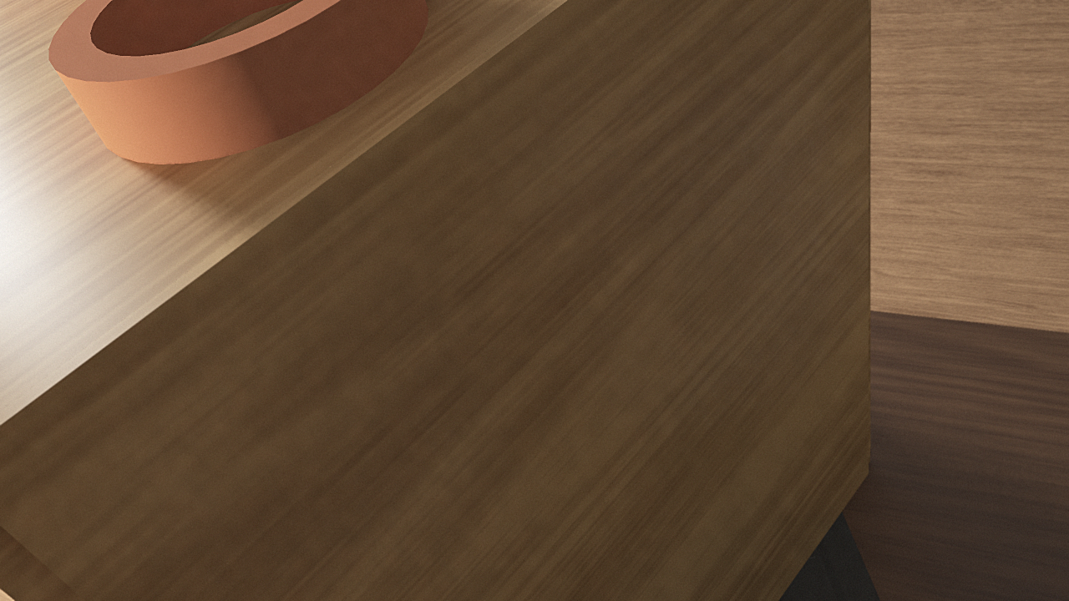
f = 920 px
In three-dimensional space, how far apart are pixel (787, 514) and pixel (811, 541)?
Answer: about 5.8 cm
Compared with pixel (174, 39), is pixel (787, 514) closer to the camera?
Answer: no
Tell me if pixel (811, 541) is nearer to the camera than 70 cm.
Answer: yes
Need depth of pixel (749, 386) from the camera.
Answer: about 40.9 cm
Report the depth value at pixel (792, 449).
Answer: about 47.2 cm
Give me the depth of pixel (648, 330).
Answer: about 33.0 cm
